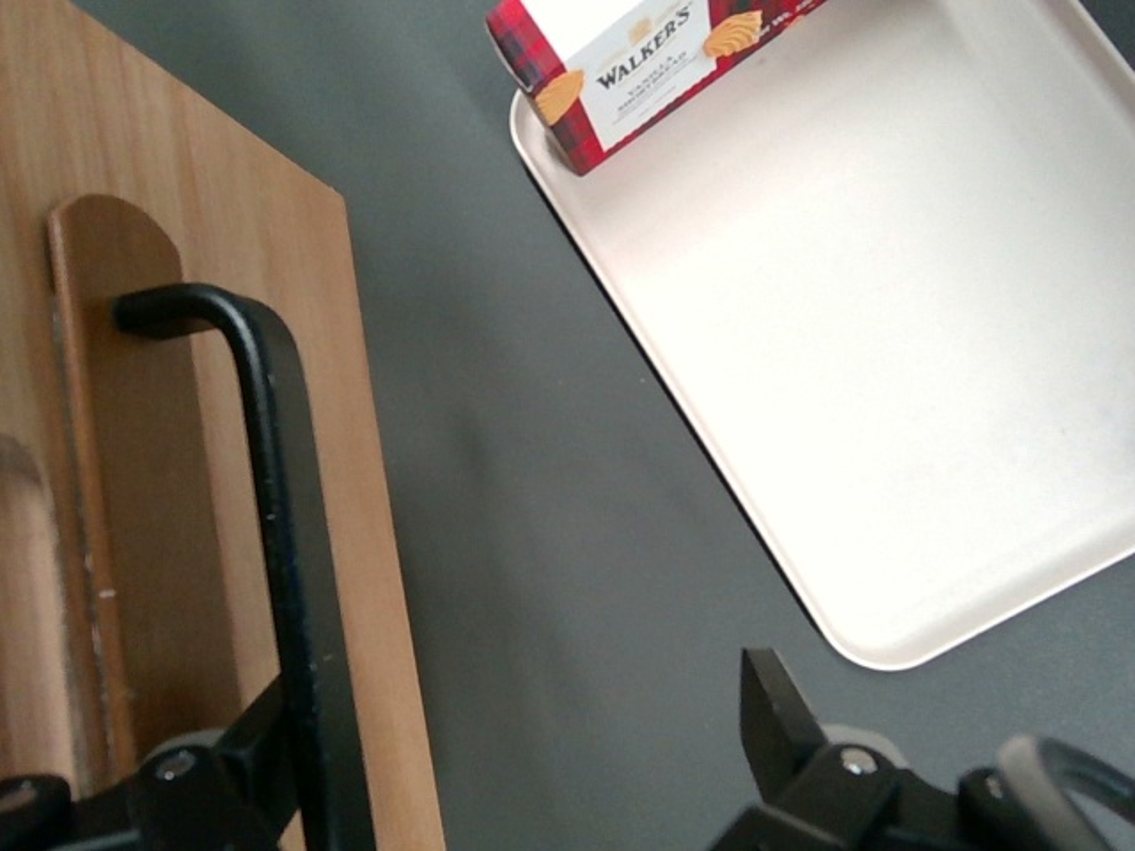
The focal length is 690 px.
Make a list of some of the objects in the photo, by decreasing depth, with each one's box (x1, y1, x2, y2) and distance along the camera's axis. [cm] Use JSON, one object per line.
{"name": "white tray", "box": [511, 0, 1135, 668], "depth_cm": 35.7}
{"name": "red plaid cookie box", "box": [486, 0, 825, 174], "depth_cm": 30.7}

